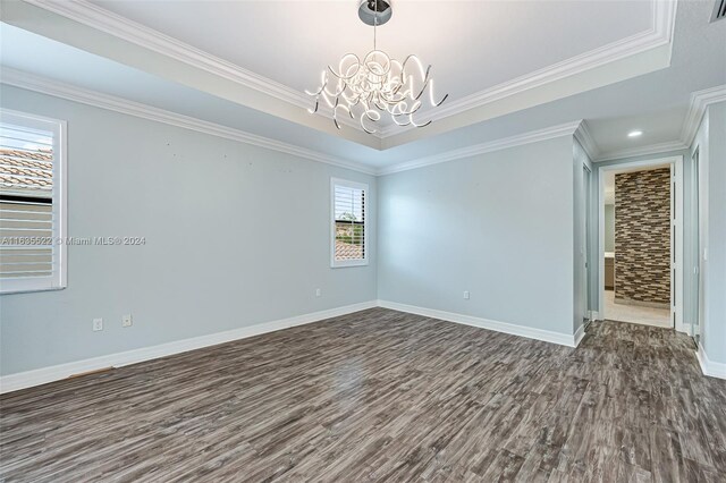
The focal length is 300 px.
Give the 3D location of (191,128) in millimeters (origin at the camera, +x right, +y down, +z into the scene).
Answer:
(-2109, -1385, 3730)

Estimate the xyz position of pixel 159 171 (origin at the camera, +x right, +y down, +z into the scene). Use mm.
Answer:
(-2348, -805, 3506)

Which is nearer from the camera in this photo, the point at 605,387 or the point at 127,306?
the point at 605,387

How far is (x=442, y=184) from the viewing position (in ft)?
16.9

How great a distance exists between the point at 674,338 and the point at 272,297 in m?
5.59

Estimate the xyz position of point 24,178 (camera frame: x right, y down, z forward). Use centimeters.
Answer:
(-309, -57, 277)

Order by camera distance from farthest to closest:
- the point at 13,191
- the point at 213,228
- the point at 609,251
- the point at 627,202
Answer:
the point at 609,251 → the point at 627,202 → the point at 213,228 → the point at 13,191

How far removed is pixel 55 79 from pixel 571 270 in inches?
232

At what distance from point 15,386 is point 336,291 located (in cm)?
376

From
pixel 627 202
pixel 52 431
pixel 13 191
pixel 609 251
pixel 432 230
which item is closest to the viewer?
pixel 52 431

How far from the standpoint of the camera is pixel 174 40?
2719mm

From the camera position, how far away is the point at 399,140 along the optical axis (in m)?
4.69

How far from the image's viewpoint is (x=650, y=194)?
19.6 ft

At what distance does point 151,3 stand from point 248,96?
1.11m

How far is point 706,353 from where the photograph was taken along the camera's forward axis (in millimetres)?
3074

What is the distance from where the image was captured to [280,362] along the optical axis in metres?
3.34

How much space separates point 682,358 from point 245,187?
5680 mm

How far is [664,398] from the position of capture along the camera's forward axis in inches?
101

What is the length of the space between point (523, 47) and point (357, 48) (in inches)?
59.7

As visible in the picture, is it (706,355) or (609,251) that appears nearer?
(706,355)

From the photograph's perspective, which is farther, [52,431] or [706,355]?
[706,355]

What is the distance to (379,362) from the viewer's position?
3.34 metres

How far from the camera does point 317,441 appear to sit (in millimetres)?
2023
